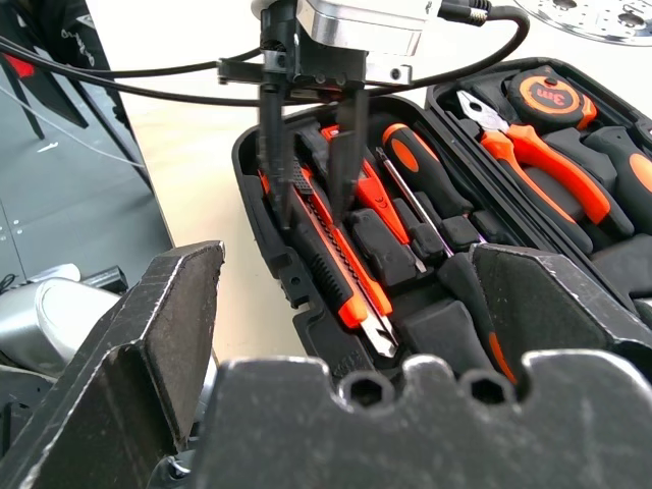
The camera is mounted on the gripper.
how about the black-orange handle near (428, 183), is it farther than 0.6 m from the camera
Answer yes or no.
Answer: No
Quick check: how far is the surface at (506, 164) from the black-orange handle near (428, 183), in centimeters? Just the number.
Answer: 5.5
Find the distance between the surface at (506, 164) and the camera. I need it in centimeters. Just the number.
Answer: 26.0
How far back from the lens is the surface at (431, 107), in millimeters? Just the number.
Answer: 288
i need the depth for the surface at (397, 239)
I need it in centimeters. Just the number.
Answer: 22.8
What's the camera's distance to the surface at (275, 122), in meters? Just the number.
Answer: 0.204
